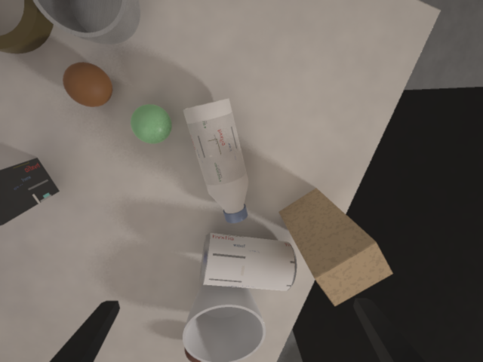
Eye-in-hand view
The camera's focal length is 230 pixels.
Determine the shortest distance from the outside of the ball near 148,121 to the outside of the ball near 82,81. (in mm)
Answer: ~28 mm
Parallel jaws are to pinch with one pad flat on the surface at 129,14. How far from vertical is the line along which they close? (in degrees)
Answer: ~89 degrees
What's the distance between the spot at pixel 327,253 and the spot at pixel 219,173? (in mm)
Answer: ~137 mm
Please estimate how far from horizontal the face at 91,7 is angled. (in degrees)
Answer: ~0 degrees
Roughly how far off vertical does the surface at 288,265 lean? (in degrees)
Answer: ~52 degrees
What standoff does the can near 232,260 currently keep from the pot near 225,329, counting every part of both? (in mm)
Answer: ~13 mm
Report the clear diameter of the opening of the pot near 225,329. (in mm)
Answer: ~106 mm
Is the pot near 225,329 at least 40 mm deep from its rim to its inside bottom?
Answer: yep
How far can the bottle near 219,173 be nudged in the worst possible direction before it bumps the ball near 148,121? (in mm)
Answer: ~17 mm
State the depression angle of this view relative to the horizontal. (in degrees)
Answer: ~69 degrees
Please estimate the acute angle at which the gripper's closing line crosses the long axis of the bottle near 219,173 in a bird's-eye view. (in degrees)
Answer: ~77 degrees
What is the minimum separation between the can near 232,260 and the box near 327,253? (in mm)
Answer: ~10 mm
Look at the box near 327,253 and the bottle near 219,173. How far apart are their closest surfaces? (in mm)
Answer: ~50 mm
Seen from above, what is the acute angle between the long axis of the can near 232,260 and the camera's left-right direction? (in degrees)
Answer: ~11 degrees
